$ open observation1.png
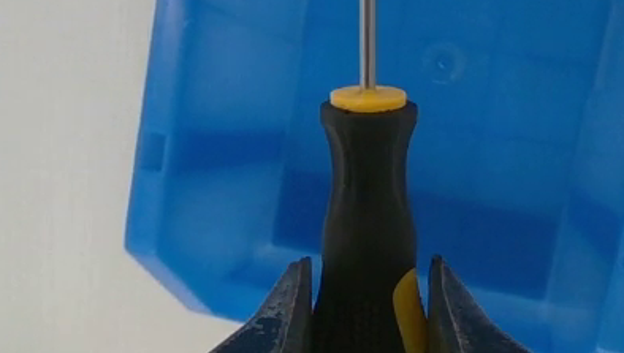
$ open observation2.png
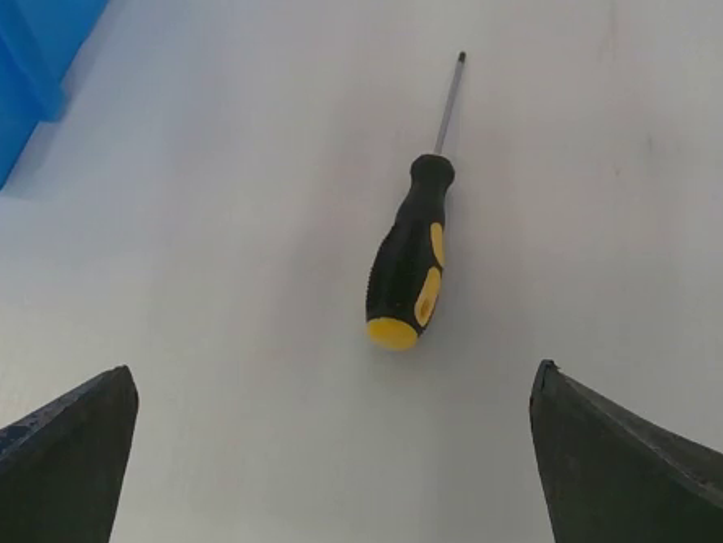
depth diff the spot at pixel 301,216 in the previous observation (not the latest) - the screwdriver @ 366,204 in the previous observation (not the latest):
184 mm
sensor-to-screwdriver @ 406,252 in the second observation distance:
252 mm
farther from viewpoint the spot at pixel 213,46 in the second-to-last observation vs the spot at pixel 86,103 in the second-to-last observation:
the spot at pixel 86,103 in the second-to-last observation
